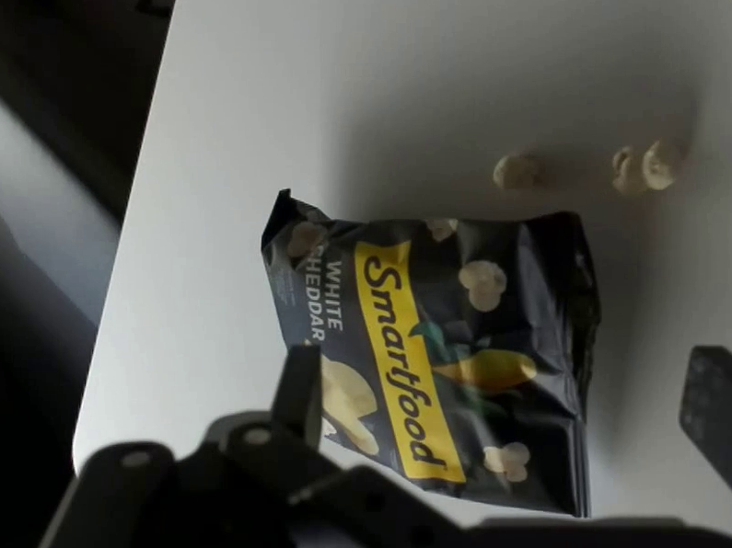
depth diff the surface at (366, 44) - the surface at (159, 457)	217 millimetres
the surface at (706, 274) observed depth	238 millimetres
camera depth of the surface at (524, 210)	280 millimetres
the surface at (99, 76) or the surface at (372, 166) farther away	the surface at (99, 76)
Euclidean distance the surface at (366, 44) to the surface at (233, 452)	257 millimetres
